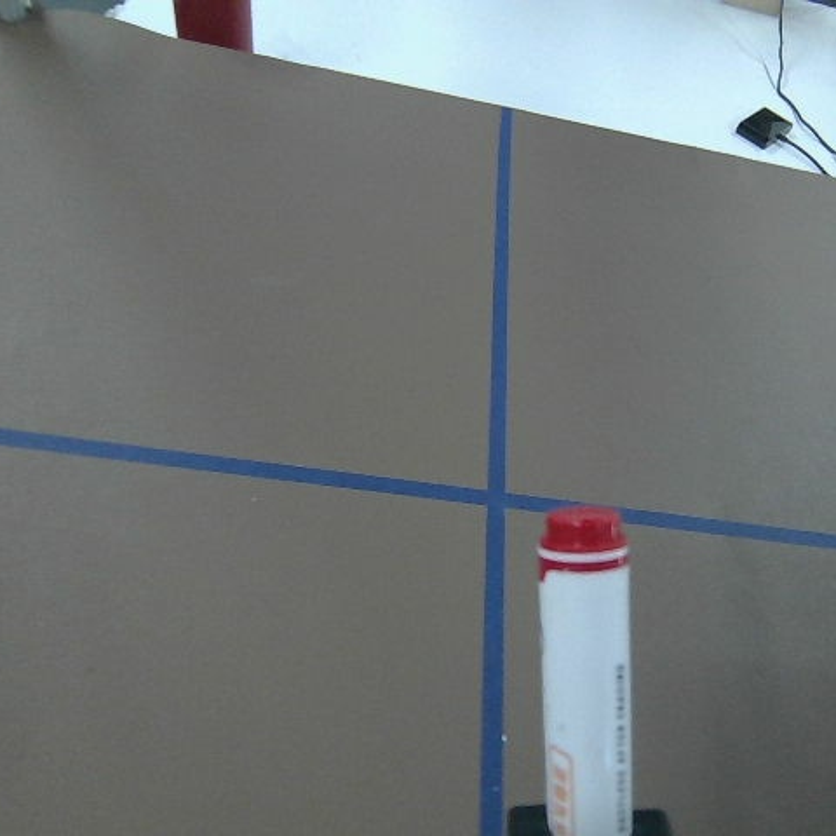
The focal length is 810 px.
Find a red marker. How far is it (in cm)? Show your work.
Position in the image: (584, 697)
Edges: (542, 673), (631, 670)
Size in the image = sqrt((631 - 542)^2 + (673 - 670)^2) = 89 px
Physical size: about 1.8 cm
Depth = focal length * physical size / size in the image = 810 * 1.8 / 89 = 16.4 cm
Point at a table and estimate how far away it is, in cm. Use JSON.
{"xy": [235, 347], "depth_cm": 49.0}
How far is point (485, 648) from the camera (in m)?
0.405
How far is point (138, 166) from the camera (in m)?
0.573
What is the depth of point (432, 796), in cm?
35.6
